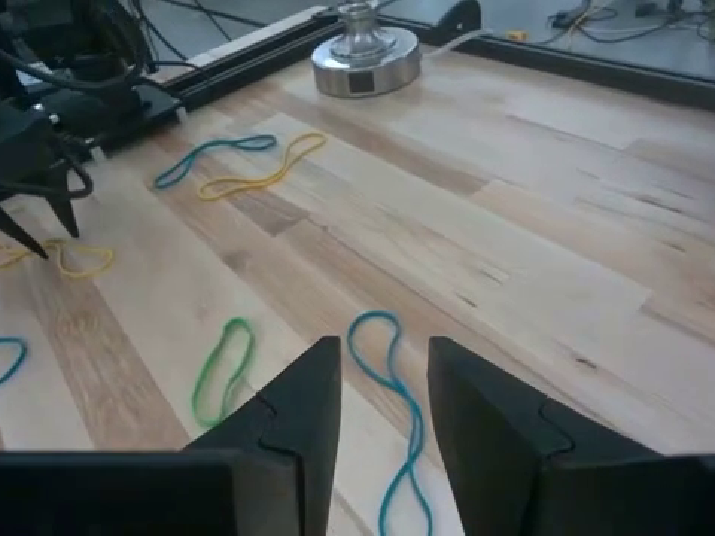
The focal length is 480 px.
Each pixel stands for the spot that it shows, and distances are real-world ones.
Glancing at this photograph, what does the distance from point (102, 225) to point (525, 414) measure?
1.495 feet

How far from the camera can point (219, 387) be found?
0.292 m

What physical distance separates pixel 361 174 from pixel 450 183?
0.081m

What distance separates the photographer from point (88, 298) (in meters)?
0.369

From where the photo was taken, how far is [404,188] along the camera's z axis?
41.4 centimetres

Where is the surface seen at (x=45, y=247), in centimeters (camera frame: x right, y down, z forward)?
(-28.3, -1.8, 42.7)

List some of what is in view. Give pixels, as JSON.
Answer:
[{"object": "blue band", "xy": [396, 384]}, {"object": "green band", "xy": [219, 369]}]

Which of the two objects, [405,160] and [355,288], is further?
[405,160]

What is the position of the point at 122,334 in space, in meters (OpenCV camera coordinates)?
(-0.166, 0.047, 0.336)

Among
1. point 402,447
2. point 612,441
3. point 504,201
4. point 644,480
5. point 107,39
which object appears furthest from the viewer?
point 107,39

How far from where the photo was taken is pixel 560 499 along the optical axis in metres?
0.056

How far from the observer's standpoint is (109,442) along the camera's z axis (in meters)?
0.274

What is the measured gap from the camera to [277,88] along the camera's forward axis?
1.988 feet

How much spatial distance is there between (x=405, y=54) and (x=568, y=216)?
0.954ft

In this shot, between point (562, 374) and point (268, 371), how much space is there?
16.9 cm

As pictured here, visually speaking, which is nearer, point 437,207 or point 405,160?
point 437,207

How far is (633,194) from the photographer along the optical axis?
0.368 metres

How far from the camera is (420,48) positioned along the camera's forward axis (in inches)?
24.55
